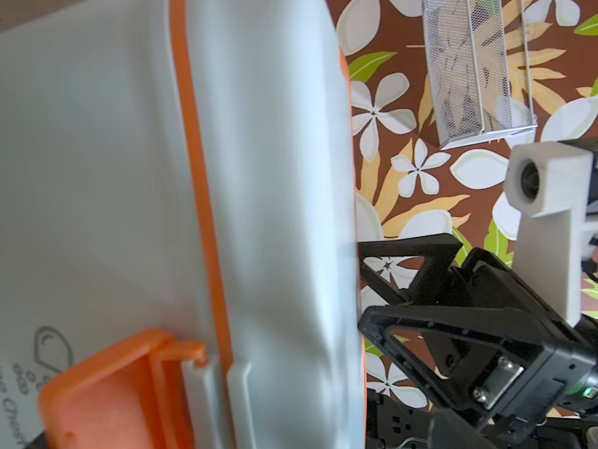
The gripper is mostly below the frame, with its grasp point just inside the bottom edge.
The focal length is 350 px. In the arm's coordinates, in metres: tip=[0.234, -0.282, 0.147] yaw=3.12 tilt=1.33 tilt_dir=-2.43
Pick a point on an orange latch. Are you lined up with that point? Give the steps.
Orange latch: at (126, 428)
Spot straight below the gripper: (3, 406)
Gap right in the picture ≈ -0.023 m (measured parallel to the ground, though from here the point appears right of the landing spot)
Gap up in the picture ≈ 0.004 m
Picture right, in the arm's axes = (cos(yaw), sin(yaw)) = (cos(3.12), sin(3.12)) = (-1.000, 0.022)
Picture up, in the arm's axes = (-sin(yaw), cos(yaw)) = (-0.022, -1.000)
Move = gap right × picture right + gap up × picture up = -0.023 × (-1.000, 0.022) + 0.004 × (-0.022, -1.000) = (0.023, -0.005) m
Goal = tip + move = (0.234, -0.282) + (0.023, -0.005) = (0.257, -0.287) m
Distance to move = √(0.023² + (-0.005)²) = 0.024 m
Lined up (within 0.02 m)? 0.024 ≥ 0.02, so no
